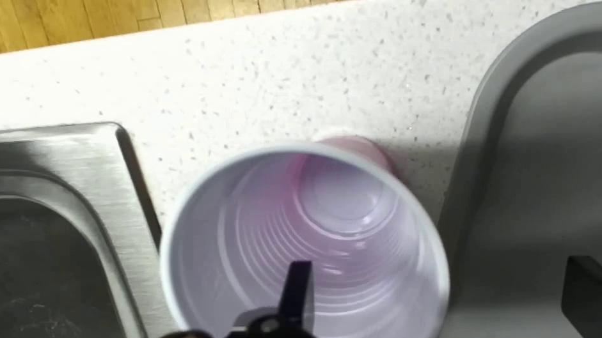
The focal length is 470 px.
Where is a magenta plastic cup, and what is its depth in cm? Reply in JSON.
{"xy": [302, 202], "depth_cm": 26.1}
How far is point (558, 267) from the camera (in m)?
0.257
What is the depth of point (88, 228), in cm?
28.8
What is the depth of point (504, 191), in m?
0.247
